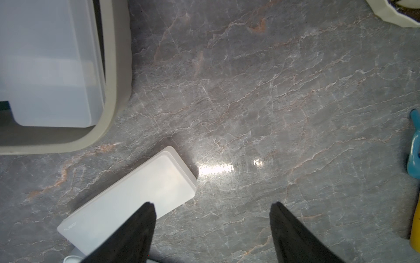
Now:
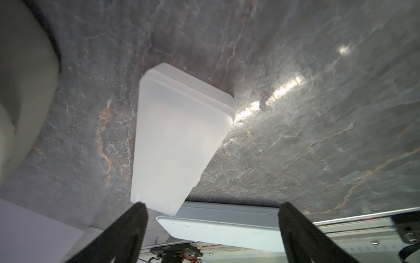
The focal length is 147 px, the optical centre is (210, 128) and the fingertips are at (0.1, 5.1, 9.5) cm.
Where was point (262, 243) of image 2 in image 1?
out of view
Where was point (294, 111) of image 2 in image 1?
[221, 201]
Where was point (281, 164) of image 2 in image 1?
[204, 232]
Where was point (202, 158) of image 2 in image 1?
[163, 207]
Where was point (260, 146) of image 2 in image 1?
[197, 215]
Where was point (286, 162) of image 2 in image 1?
[207, 231]
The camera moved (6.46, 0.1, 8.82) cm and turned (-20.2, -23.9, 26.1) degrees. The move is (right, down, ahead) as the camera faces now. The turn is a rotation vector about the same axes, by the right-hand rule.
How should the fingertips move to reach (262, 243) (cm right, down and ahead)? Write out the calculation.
Match in image 1: out of view, so can't triangulate
Depth by eye ≈ 21.5 cm
Right of the camera ≈ 7.6 cm
Down from the camera ≈ 15.6 cm
Offset = (right, down, depth) - fingertips = (7.6, 15.6, 21.5) - (0.1, 5.1, 9.5) = (7.5, 10.5, 12.0) cm
Would the fingertips close on that exact spot? no
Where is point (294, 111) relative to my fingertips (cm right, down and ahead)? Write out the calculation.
Match in image 1: (221, 201)
Lens distortion: small, but non-square pixels can throw off triangulation
Depth by eye ≈ 11.9 cm
Right of the camera ≈ 6.8 cm
Down from the camera ≈ -1.2 cm
Offset = (right, down, depth) - fingertips = (6.8, -1.2, 11.9) - (0.1, 5.1, 9.5) = (6.7, -6.3, 2.4) cm
Would the fingertips close on that exact spot? no
